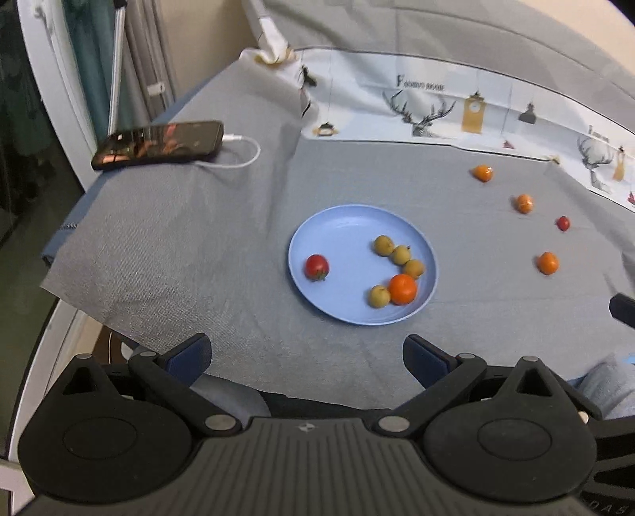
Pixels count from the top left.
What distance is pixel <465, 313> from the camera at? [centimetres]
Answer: 35.3 centimetres
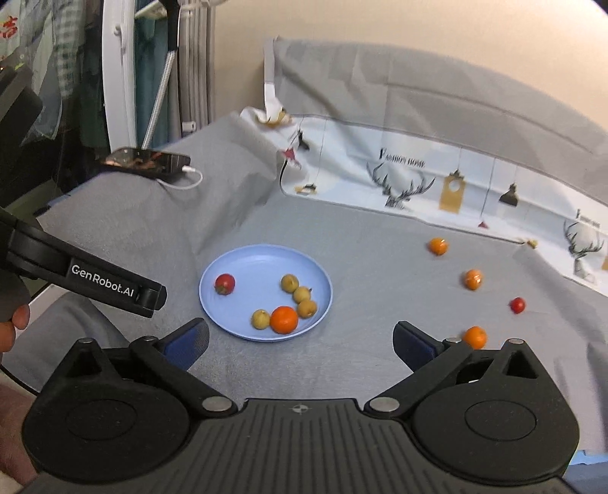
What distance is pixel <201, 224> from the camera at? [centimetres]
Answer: 45.3 centimetres
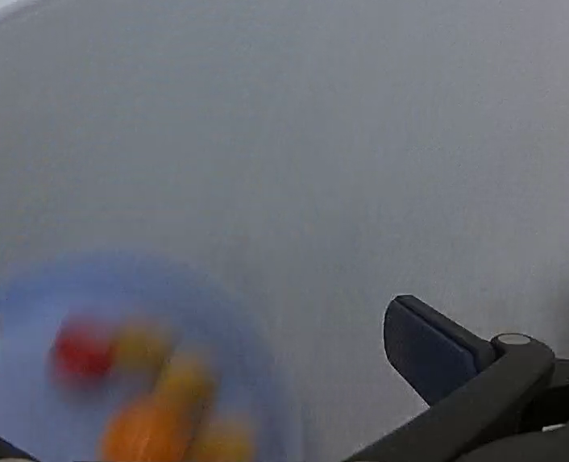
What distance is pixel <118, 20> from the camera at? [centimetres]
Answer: 39.1 centimetres
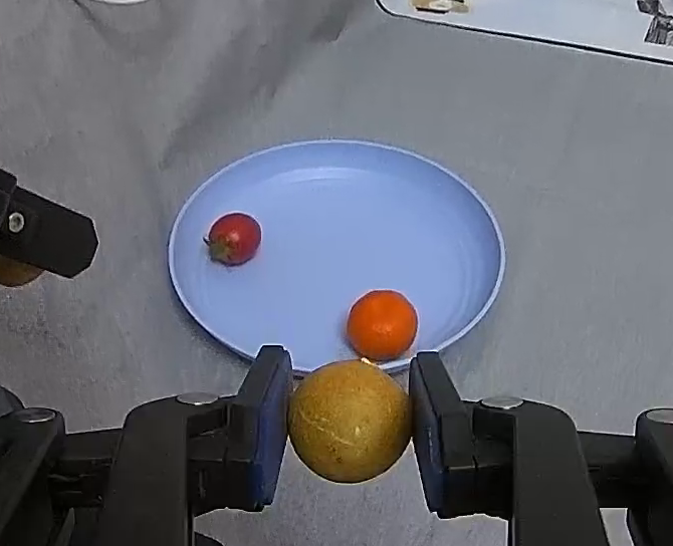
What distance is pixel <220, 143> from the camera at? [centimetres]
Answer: 52.5 centimetres
